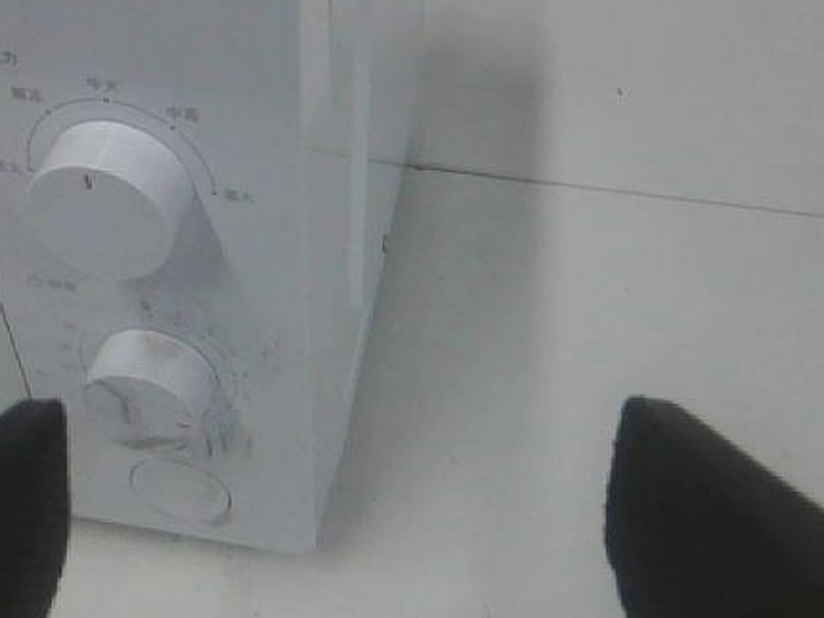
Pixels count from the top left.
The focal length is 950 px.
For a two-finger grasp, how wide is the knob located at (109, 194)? About 1.4 in
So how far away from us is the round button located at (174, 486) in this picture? About 12.9 in
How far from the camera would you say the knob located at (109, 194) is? About 8.7 in
